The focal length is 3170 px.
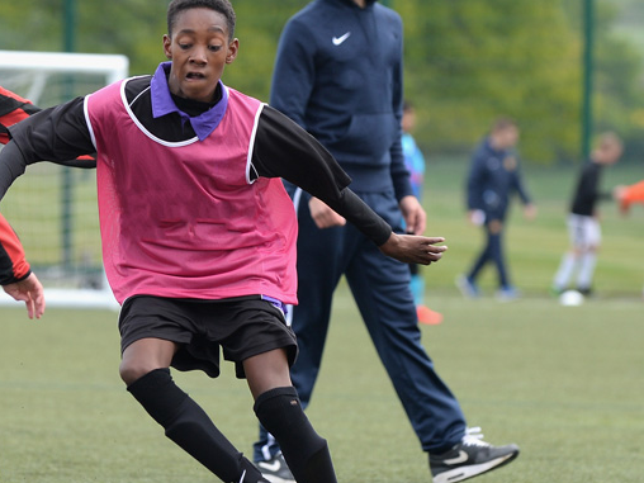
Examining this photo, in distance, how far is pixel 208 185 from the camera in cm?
892

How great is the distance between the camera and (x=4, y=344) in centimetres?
2323

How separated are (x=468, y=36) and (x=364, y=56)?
3251 cm

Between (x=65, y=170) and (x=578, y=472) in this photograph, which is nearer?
(x=578, y=472)

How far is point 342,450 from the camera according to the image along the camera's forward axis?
14054mm

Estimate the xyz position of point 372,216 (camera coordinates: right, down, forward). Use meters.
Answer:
(0.14, -0.07, 8.79)

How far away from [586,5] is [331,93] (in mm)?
26799

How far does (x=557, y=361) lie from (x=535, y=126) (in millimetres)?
20418

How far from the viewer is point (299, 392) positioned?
41.7ft

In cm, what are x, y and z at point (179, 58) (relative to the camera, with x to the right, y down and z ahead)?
(-39, -50, 874)

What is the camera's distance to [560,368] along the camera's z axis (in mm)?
21229

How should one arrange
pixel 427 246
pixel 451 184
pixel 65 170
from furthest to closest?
pixel 451 184 → pixel 65 170 → pixel 427 246

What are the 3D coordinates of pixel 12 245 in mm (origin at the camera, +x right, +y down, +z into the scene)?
(-789, 10, 8042)

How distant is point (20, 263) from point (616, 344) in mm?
17123

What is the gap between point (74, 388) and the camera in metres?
18.2

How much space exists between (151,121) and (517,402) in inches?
351

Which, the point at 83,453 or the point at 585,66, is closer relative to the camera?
the point at 83,453

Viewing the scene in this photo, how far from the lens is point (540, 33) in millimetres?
45004

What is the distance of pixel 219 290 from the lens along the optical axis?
8.87 meters

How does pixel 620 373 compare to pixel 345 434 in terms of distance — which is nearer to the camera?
pixel 345 434

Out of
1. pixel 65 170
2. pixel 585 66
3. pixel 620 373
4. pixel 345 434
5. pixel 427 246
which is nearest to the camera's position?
pixel 427 246

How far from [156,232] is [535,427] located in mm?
6879

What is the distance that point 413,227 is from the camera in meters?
12.4
